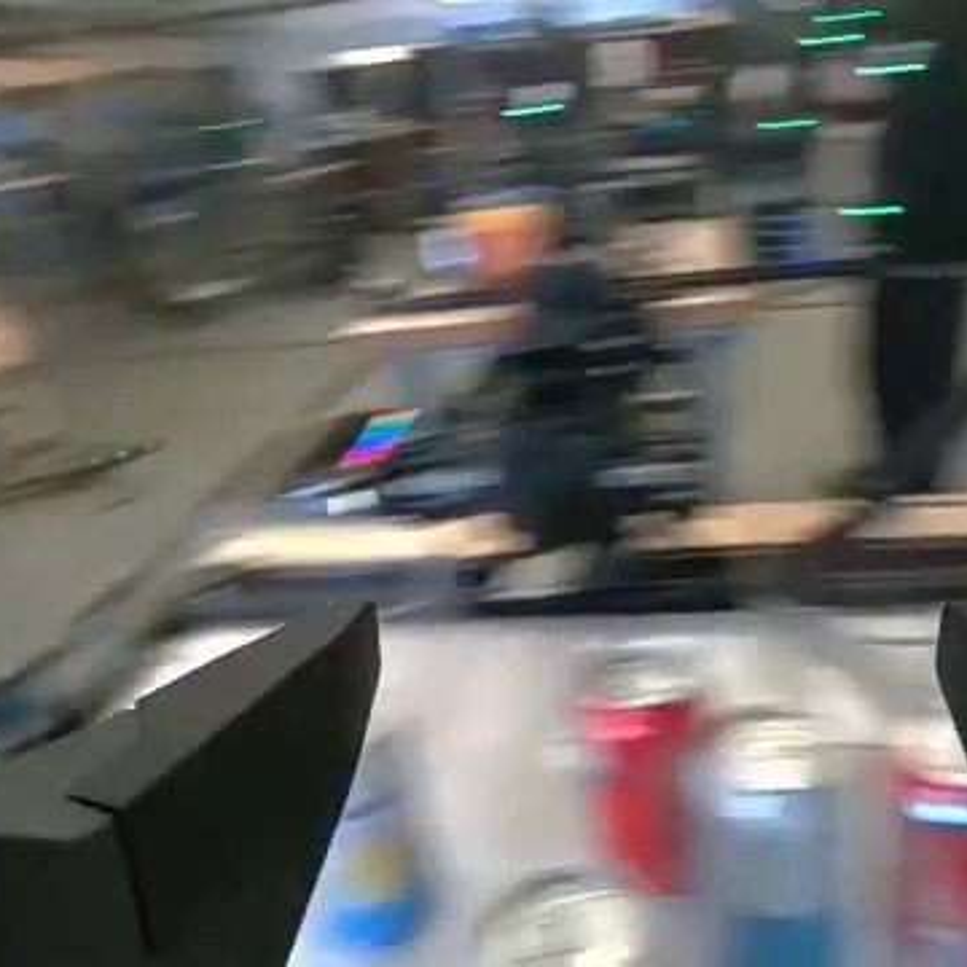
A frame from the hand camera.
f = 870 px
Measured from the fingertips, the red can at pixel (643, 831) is thirty-four centimetres away.
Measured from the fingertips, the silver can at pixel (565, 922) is twenty-three centimetres away.
